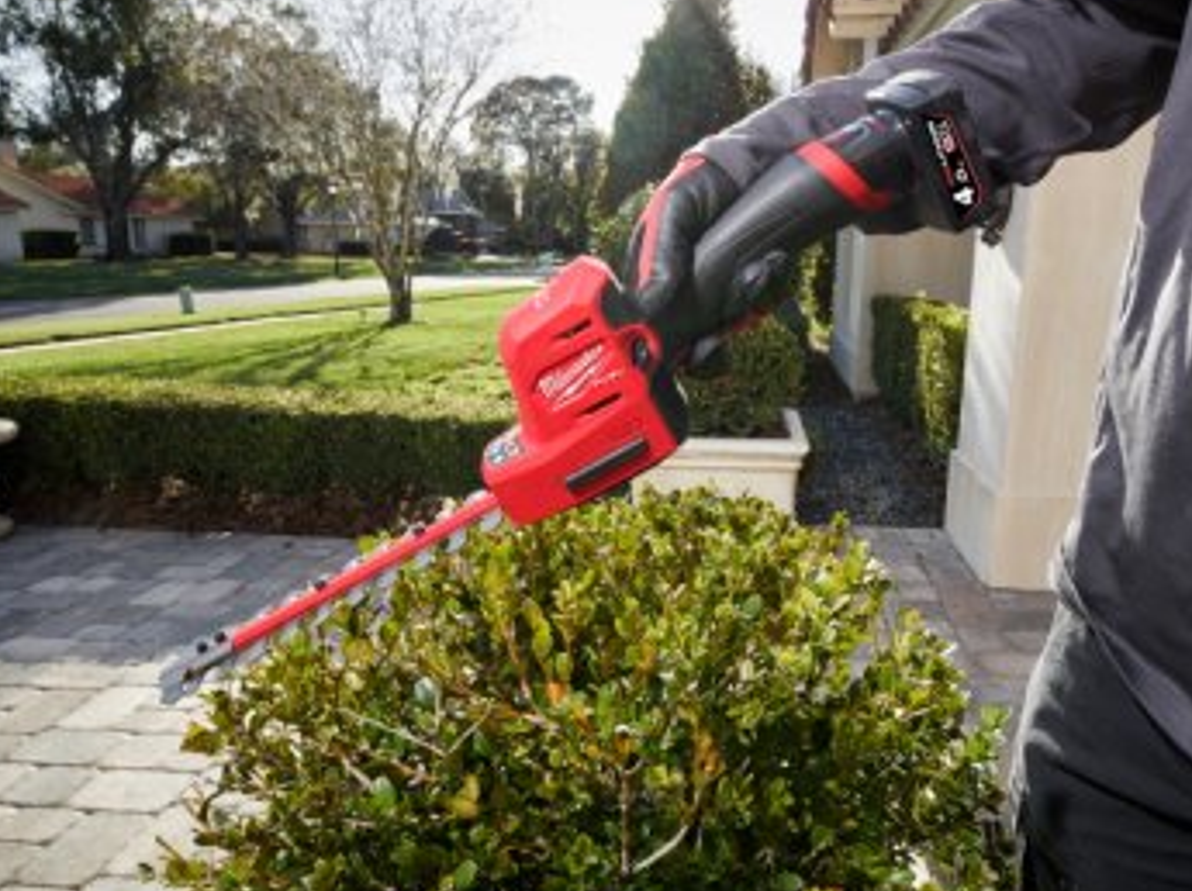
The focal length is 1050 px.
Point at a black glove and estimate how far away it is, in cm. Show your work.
Pixel: (675, 250)
Endpoints: (668, 350), (692, 153)
Size in pixels = sqrt((692 - 668)^2 + (350 - 153)^2) = 198 px
Physical size: about 9.1 cm
Distance from the camera = focal length * physical size / size in pixels = 1050 * 9.1 / 198 = 48.3 cm
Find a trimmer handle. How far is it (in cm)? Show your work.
Pixel: (851, 191)
Endpoints: (692, 278), (969, 132)
Size in pixels = sqrt((969 - 692)^2 + (278 - 132)^2) = 313 px
Physical size: about 13.1 cm
Distance from the camera = focal length * physical size / size in pixels = 1050 * 13.1 / 313 = 43.9 cm
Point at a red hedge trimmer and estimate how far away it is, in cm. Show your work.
Pixel: (634, 357)
Endpoints: (164, 695), (958, 108)
Size in pixels = sqrt((958 - 164)^2 + (695 - 108)^2) = 987 px
Physical size: about 48.9 cm
Distance from the camera = focal length * physical size / size in pixels = 1050 * 48.9 / 987 = 52.0 cm
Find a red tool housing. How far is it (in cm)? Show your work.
Pixel: (582, 395)
Endpoints: (554, 512), (606, 267)
Size in pixels = sqrt((606 - 554)^2 + (512 - 267)^2) = 250 px
Physical size: about 12.9 cm
Distance from the camera = focal length * physical size / size in pixels = 1050 * 12.9 / 250 = 54.2 cm
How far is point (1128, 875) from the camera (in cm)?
38.7
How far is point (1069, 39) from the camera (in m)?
0.429
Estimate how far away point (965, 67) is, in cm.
42.6
